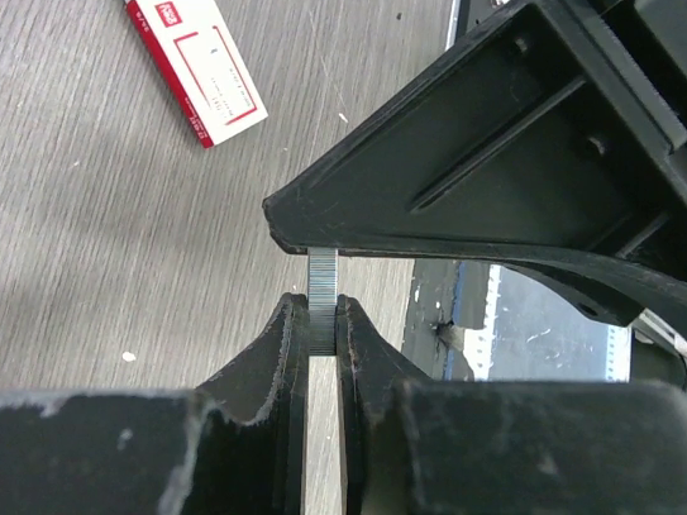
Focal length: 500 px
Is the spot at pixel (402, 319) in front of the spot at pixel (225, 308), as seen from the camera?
No.
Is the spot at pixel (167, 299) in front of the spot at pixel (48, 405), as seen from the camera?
No.
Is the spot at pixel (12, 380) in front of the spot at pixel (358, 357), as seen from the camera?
No.
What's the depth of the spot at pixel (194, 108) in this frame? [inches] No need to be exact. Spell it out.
Nine inches.
